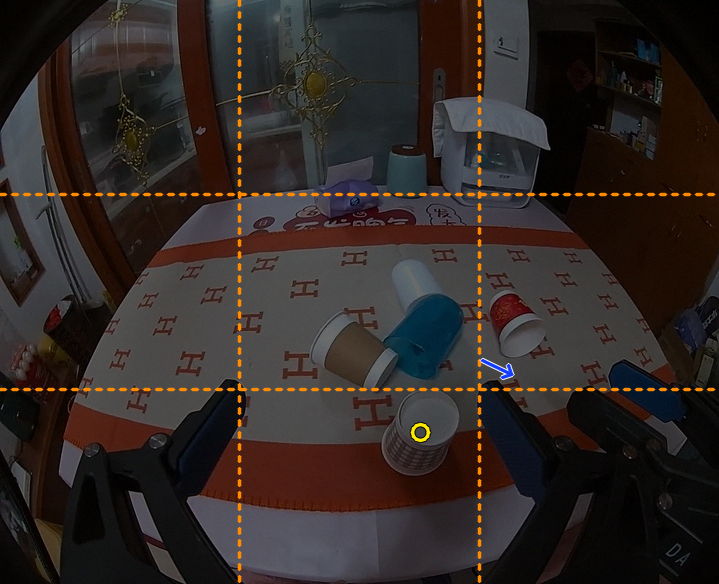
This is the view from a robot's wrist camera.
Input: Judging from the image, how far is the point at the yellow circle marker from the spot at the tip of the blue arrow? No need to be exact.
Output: 8 in
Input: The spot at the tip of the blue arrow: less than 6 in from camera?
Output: No
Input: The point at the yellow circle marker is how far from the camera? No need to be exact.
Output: 8 in
